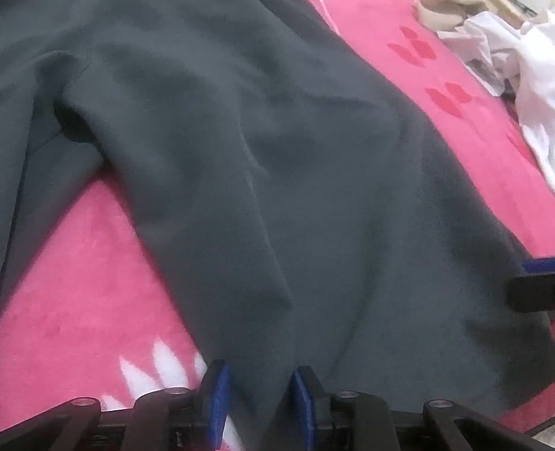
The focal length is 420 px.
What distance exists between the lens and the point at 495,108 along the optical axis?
494 mm

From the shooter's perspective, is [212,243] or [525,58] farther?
[525,58]

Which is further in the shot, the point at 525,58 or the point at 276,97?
the point at 525,58

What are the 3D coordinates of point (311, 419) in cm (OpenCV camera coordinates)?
(0.9, 5.1, 10.3)

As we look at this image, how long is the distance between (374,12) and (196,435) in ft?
1.782

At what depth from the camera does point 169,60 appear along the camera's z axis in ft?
0.683

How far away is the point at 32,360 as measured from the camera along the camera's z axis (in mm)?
124

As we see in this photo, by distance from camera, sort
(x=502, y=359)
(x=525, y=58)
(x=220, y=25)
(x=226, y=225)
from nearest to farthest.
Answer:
(x=226, y=225), (x=502, y=359), (x=220, y=25), (x=525, y=58)

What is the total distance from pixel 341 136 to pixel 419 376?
140 millimetres

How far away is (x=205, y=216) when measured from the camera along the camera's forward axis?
6.55 inches

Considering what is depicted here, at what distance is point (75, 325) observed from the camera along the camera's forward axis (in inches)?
5.47

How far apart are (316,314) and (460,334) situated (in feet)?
0.287

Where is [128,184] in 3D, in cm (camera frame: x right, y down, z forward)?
(-6.2, -1.8, 17.0)

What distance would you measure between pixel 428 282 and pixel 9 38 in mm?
272

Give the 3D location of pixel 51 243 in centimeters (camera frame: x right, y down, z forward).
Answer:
(-9.0, 0.5, 15.2)

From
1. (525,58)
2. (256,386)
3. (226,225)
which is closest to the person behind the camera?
(256,386)

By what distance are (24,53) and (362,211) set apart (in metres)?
0.199

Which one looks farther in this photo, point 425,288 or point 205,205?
point 425,288

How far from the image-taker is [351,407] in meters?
0.100

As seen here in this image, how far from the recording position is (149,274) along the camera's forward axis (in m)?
0.163

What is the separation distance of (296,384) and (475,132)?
1.201 ft

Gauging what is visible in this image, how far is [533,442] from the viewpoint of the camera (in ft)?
0.221

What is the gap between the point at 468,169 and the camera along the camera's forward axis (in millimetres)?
335
